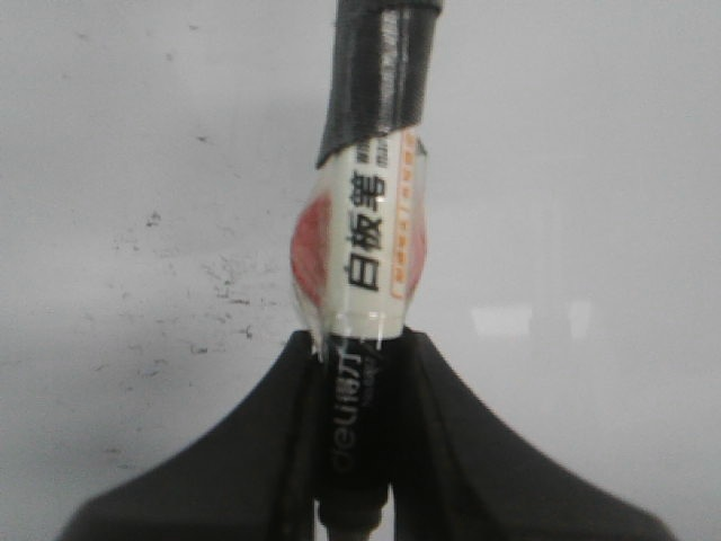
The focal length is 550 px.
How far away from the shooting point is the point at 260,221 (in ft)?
0.738

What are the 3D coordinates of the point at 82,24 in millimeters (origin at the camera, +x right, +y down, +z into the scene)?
(-92, -74, 185)

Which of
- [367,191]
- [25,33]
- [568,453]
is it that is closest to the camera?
[367,191]

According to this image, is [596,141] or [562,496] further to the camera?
[596,141]

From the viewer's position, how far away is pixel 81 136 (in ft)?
0.670

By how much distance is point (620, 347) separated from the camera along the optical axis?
0.856 ft

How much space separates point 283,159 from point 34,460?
206 mm

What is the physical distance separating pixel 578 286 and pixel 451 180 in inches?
3.09

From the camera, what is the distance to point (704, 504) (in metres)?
0.295

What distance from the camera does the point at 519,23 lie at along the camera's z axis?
19.0 cm

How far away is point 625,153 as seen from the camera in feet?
0.705

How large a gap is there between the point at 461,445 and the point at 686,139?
0.191 meters

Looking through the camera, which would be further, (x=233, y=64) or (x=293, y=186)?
(x=293, y=186)

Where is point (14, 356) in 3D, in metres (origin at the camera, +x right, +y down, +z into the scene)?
(-0.156, 0.049, 0.252)

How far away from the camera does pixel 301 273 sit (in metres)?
0.107

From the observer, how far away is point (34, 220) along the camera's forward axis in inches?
8.66

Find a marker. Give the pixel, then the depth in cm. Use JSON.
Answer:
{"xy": [366, 258], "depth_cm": 9.7}

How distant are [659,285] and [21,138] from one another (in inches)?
10.37
